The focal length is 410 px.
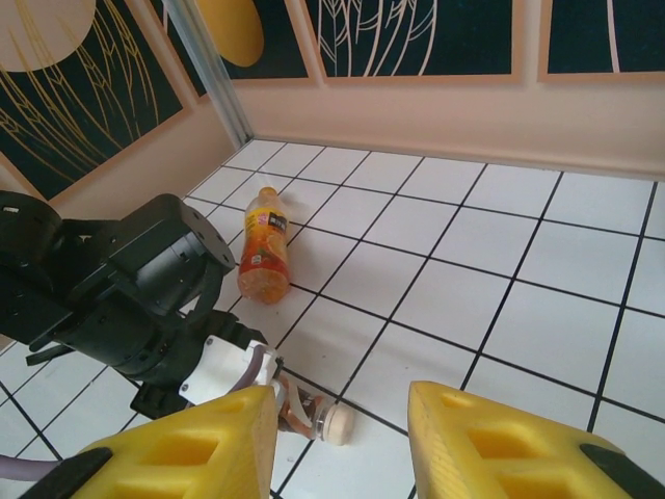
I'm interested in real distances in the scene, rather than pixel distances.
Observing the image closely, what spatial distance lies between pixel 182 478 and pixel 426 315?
40.2 centimetres

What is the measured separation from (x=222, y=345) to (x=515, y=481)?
277 mm

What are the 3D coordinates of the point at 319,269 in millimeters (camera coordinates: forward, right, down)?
(535, -16, 21)

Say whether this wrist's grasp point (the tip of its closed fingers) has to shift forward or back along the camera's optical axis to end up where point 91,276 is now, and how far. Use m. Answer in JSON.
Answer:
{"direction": "forward", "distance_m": 0.142}

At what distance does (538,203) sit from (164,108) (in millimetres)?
683

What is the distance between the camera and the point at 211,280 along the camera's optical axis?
0.897 ft

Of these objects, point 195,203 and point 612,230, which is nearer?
point 612,230

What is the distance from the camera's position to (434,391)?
8.3 cm

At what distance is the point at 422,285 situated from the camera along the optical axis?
0.468 m

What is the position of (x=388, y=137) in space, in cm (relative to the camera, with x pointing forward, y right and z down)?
(72.0, 9.8, -20.4)

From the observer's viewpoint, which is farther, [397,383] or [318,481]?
[397,383]

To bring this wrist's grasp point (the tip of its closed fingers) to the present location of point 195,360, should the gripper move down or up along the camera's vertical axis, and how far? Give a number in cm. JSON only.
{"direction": "down", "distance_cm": 4.4}

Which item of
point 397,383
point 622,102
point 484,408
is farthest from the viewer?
point 622,102

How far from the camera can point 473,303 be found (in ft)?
1.419

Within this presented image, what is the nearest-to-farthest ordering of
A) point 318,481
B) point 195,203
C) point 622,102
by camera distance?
point 318,481 < point 622,102 < point 195,203

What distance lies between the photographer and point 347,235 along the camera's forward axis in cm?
56.9

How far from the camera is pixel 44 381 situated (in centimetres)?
53.0

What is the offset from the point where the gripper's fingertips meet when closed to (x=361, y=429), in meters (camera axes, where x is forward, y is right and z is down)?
(0.277, 0.024, 0.125)

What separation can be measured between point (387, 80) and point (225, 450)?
26.06 inches

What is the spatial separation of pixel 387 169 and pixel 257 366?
44.1 cm

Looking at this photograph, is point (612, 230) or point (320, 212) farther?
point (320, 212)

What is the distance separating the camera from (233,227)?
2.176ft

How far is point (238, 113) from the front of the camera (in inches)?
35.29

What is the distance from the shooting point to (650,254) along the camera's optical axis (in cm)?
41.3

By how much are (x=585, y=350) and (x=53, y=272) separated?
415mm

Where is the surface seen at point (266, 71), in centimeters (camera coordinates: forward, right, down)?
(77.5, -12.5, -34.6)

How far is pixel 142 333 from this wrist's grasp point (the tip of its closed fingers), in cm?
22.0
